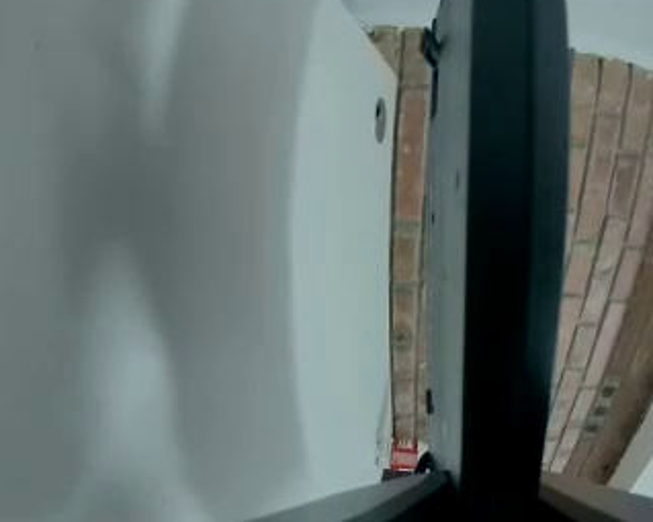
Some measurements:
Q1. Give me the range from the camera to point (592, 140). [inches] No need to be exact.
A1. Estimated at 17 inches.

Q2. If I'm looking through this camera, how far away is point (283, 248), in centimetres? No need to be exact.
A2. Somewhere near 28 centimetres.

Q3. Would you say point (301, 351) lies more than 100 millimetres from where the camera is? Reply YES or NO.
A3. YES

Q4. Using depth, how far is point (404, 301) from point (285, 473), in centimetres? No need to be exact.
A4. Around 47 centimetres.

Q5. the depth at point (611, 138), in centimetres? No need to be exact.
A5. About 42 centimetres from the camera.

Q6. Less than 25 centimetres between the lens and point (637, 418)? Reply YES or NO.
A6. NO

